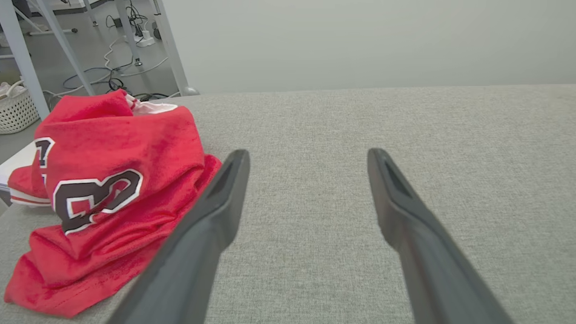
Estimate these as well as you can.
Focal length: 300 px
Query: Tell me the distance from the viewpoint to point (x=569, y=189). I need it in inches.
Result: Around 10.2 inches.
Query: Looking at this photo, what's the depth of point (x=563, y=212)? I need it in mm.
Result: Maybe 243 millimeters.
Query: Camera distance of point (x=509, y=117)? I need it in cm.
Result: Roughly 34.8 centimeters from the viewpoint.
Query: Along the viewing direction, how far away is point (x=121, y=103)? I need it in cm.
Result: Looks like 26.5 centimeters.
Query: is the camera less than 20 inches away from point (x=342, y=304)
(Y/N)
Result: Y.
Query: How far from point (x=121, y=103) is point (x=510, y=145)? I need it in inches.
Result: Estimated: 15.4 inches.
